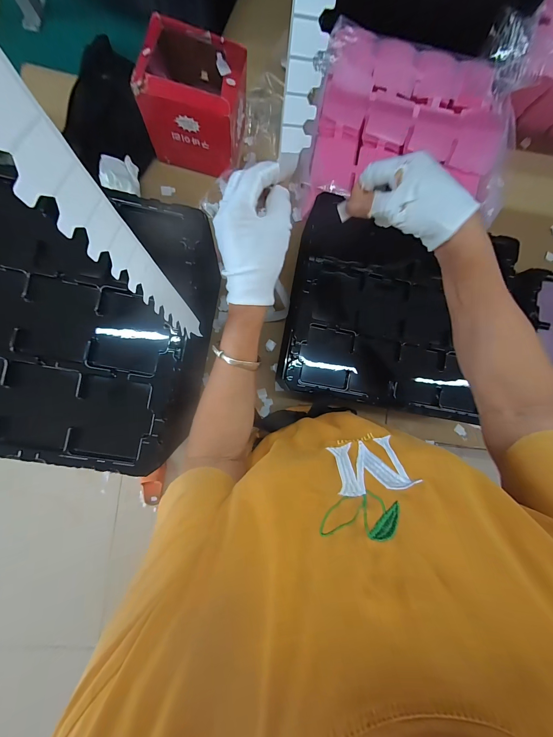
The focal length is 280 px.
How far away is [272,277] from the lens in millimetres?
275

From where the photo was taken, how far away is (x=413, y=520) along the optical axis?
205 millimetres

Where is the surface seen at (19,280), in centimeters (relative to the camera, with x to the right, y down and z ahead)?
(-29.6, -10.2, 32.4)

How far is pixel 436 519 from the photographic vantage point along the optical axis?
0.657ft

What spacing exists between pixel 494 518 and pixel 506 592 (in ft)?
0.168

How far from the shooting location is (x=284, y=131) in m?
0.241

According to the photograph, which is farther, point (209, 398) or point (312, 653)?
point (209, 398)

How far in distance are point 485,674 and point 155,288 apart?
0.286 metres

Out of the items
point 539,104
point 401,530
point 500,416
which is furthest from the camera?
point 539,104

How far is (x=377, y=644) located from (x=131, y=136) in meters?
0.782

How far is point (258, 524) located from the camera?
0.697 feet

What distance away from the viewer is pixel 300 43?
0.665 ft

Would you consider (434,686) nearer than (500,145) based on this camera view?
Yes

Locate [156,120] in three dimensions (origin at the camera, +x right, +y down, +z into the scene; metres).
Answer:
(-0.193, -0.399, 0.452)

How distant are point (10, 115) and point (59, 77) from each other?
71.4 cm

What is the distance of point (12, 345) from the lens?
1.047 feet

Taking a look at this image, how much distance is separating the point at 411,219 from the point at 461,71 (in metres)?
0.446

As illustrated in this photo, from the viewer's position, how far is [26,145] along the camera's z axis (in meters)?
0.097

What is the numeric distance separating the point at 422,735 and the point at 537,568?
0.115 m

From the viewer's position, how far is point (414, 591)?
6.50 inches

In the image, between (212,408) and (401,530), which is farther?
(212,408)

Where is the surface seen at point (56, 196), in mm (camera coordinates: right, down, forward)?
(-90, -70, 115)

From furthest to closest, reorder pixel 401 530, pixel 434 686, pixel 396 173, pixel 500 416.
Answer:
pixel 500 416 > pixel 396 173 > pixel 401 530 > pixel 434 686
